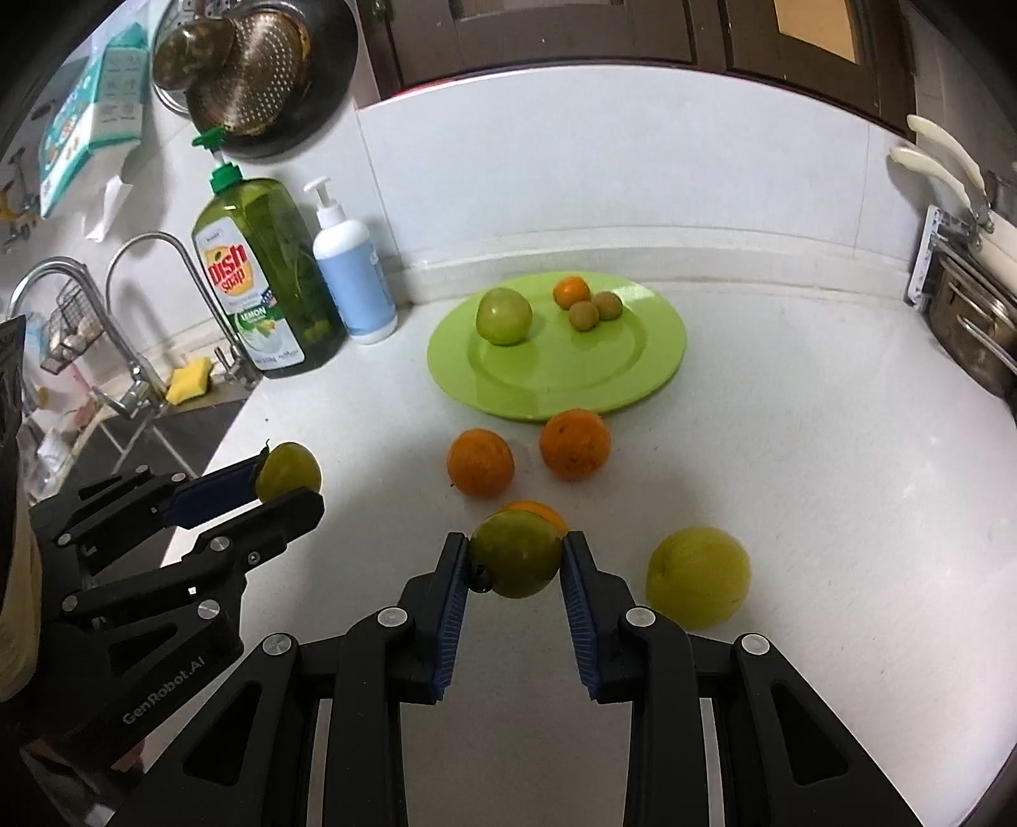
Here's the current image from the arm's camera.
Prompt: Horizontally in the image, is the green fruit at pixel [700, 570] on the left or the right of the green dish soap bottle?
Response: right

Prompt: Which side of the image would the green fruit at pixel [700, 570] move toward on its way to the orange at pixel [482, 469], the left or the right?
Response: left

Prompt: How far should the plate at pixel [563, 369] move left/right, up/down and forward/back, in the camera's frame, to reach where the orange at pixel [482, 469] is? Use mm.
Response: left: 58 millimetres / down: 73 millimetres / back: 87 millimetres

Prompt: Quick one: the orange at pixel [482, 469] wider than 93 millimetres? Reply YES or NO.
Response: NO

